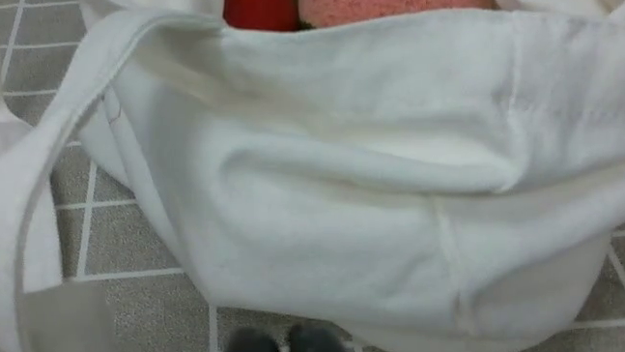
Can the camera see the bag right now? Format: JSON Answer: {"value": true}
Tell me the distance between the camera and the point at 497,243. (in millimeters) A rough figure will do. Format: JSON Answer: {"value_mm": 231}
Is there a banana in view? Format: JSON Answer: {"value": false}
